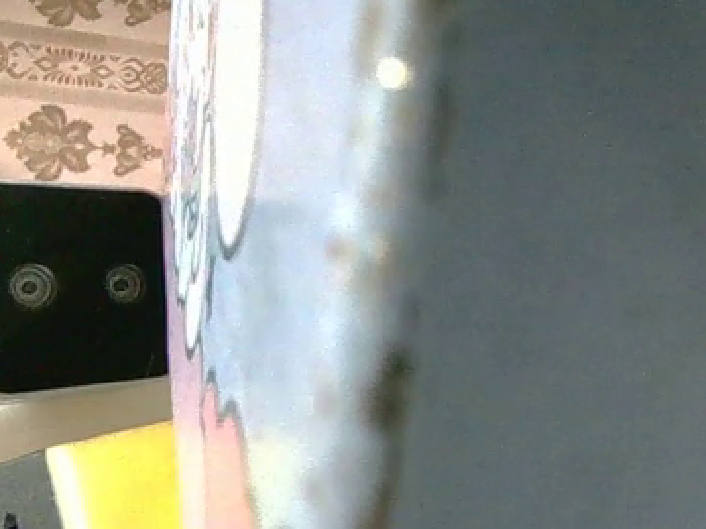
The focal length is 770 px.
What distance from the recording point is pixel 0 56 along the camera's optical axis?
0.715m

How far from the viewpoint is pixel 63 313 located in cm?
15.9

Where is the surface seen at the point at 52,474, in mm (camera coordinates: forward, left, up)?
(93, 34, -24)

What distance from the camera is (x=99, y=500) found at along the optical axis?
88mm

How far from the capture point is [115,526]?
0.284ft

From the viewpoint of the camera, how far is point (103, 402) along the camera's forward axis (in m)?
0.163

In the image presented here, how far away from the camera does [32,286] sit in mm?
155

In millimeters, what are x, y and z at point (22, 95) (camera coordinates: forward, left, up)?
(718, 288, 149)

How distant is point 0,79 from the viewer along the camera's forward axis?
2.342 ft

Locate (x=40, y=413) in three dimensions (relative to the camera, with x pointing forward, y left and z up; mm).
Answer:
(159, 60, -29)

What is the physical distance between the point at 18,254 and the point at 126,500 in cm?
8.1

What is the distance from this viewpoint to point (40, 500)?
0.312 feet

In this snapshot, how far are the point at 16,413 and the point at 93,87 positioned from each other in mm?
630

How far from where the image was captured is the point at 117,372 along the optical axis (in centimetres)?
16.4
